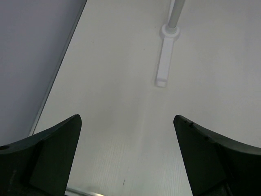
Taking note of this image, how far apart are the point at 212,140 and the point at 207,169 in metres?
0.017

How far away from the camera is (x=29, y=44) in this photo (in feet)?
1.379

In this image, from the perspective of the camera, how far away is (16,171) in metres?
0.065

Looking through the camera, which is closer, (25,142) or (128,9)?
(25,142)

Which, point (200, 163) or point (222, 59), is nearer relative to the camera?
point (200, 163)

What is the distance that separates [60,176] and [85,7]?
23.85 inches

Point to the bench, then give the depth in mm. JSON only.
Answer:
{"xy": [122, 61], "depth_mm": 490}

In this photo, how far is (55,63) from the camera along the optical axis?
51.5 cm

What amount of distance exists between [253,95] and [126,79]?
358 millimetres

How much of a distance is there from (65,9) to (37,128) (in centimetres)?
39.7

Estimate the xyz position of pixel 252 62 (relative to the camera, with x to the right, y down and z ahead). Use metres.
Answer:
(0.355, -0.107, 0.461)

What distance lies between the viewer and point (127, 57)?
19.38 inches

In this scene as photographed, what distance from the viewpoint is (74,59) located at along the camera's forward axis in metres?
0.503

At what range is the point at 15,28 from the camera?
1.220 feet

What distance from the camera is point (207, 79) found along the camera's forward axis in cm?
45.5

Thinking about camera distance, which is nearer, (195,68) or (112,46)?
(195,68)

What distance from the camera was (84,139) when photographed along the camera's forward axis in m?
0.429

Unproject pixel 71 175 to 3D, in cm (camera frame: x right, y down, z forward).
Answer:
(-15.3, 19.6, 40.5)
